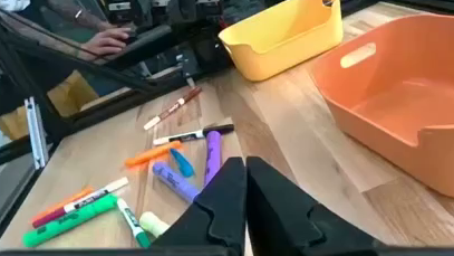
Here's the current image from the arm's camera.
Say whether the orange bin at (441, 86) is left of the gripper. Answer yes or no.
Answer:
no
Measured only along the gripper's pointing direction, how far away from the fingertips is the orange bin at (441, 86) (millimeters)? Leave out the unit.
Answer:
275
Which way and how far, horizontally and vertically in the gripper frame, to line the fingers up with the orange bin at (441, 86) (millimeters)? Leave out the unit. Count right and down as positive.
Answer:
[233, 58]
